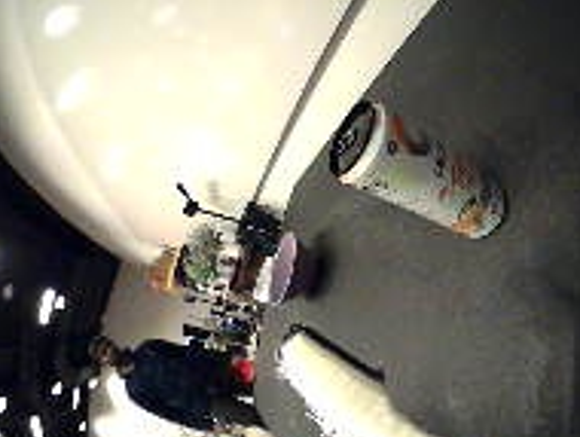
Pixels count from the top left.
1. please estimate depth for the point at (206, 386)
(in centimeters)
It's about 127.4 cm away.
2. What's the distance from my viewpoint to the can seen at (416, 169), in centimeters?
It's about 12.9 cm away.
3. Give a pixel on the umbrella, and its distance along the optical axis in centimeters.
The camera can't see the umbrella from here.
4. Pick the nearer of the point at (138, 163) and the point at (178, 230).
The point at (138, 163) is closer.
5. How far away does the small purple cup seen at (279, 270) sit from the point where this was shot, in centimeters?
The depth is 60.7 cm.
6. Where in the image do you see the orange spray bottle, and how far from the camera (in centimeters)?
I can't tell, because I don't see any orange spray bottle.
